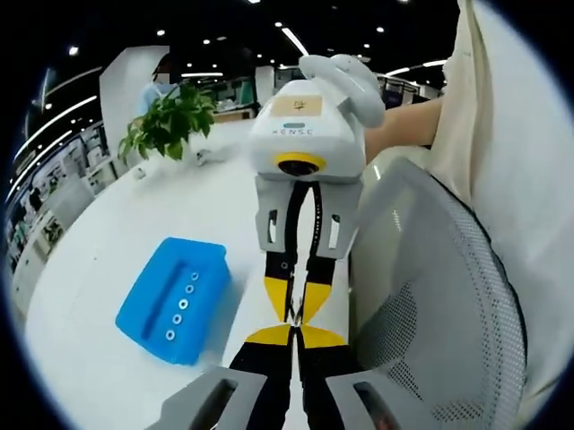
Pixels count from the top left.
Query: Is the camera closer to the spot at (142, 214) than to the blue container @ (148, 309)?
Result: No.
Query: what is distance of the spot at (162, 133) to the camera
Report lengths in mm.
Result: I'd estimate 428 mm.
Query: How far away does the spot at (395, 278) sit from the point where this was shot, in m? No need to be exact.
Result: Roughly 0.24 m.
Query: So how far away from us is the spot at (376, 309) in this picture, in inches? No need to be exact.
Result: Maybe 10 in.
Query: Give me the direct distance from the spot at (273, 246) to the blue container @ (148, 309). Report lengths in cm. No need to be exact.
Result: They're about 23 cm apart.
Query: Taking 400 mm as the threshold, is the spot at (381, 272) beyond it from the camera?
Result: No.
